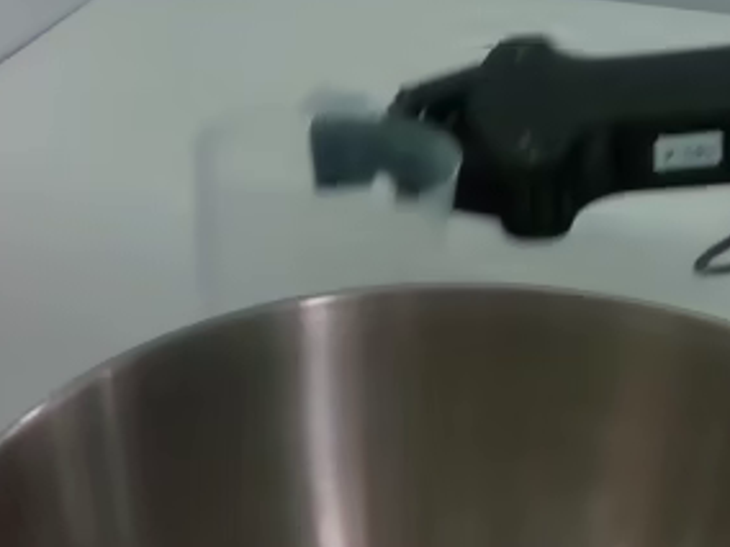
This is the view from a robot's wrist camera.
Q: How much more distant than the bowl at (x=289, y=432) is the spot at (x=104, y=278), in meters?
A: 0.186 meters
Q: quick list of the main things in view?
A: Shiny metal bowl, black robot arm, bit of dark cable
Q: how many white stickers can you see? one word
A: One
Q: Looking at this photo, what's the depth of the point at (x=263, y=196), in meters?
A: 0.591 meters
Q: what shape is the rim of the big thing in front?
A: It's a smooth, rounded curve.
